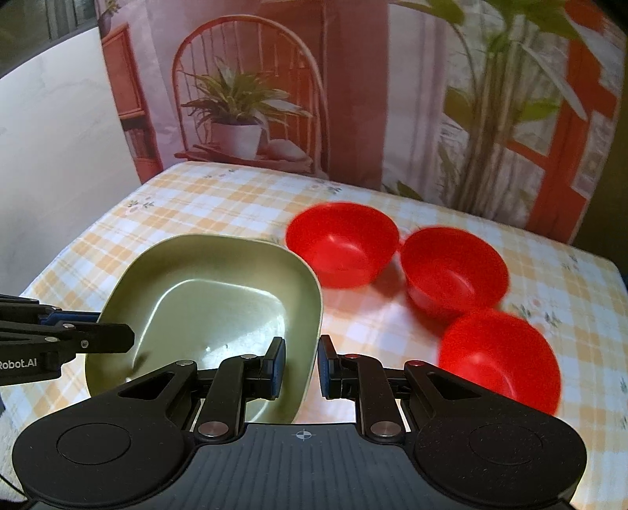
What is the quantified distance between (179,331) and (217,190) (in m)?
0.371

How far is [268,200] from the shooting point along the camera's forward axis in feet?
1.459

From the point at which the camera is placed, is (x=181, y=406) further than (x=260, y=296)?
No

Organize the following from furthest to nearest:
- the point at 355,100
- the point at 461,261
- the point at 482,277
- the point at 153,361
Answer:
the point at 355,100, the point at 461,261, the point at 482,277, the point at 153,361

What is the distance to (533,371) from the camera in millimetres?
183

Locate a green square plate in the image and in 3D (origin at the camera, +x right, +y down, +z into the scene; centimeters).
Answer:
[212,298], at (-5.8, 1.5, 18.5)

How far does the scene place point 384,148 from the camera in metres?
0.478

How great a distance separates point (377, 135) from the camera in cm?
46.7

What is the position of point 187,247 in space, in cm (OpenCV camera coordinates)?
(-7.9, -1.9, 19.2)

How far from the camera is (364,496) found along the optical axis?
0.128ft

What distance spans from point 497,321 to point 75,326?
306mm

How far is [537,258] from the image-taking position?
0.319m

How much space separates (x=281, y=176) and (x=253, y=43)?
0.916 ft

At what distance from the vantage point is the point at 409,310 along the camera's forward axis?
28.3 cm

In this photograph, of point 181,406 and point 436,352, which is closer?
point 181,406

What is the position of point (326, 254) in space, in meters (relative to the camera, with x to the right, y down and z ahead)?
(0.029, -0.024, 0.337)

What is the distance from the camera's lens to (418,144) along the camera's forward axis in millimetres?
437

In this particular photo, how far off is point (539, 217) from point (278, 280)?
1.577 feet
